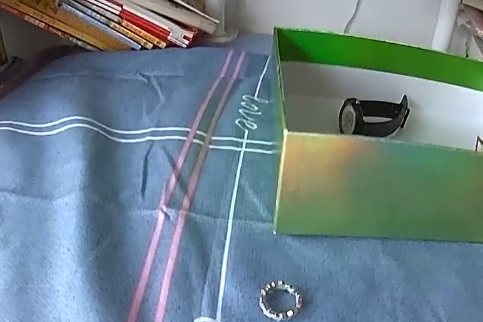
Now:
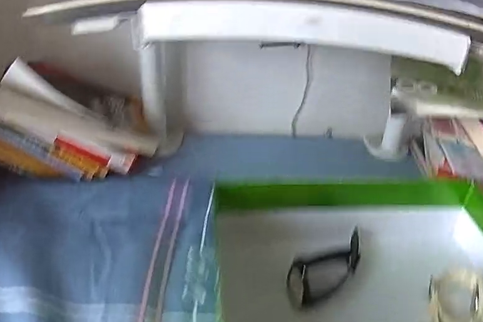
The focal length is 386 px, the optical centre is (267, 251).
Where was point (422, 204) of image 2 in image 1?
[468, 86]
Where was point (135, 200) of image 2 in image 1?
[192, 63]
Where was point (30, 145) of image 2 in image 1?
[95, 17]
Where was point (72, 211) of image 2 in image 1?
[129, 69]
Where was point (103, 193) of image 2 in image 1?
[162, 57]
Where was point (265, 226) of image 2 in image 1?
[319, 77]
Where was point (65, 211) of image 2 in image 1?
[122, 69]
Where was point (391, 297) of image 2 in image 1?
hidden
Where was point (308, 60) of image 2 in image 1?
out of view
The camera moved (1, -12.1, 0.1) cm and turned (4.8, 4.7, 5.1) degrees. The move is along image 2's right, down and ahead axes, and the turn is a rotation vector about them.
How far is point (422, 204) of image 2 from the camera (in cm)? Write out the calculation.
Same point in image 1: (468, 86)
Lens distortion: too large to triangulate
Estimated depth ≈ 38.1 cm
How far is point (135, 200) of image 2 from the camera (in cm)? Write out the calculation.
Same point in image 1: (192, 63)
Lens distortion: too large to triangulate
Estimated depth ≈ 42.2 cm
